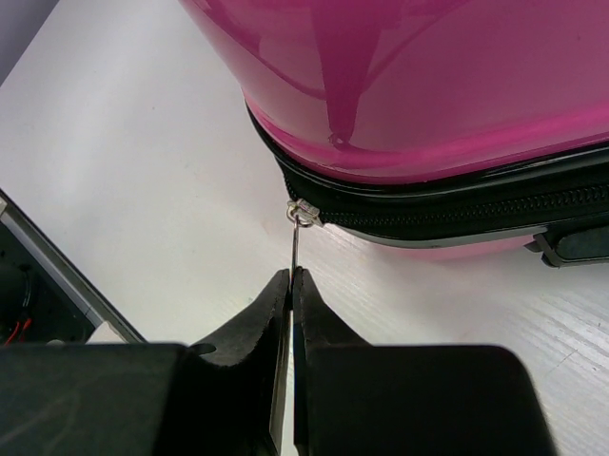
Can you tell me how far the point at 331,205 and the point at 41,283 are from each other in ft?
1.01

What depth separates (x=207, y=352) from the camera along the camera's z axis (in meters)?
0.07

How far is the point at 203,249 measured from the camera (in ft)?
0.94

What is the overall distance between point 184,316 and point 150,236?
78 mm

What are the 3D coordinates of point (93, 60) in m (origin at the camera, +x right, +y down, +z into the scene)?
(-0.237, -0.193, 0.403)

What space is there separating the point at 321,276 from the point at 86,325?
0.21m

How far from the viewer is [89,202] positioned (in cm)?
33.8

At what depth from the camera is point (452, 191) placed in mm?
128

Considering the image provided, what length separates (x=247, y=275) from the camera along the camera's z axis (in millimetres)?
267

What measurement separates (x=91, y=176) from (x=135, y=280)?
0.12 metres

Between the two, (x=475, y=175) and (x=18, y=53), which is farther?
(x=18, y=53)

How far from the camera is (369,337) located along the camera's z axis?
0.23 m

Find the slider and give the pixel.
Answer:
[303, 213]

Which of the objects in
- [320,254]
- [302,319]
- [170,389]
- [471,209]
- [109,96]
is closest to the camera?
[170,389]

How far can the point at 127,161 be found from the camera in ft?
1.11

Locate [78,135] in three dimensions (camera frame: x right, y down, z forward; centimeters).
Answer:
(-23.1, -10.1, 36.9)

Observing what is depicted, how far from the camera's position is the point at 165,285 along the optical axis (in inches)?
11.35

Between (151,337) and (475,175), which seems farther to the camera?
(151,337)
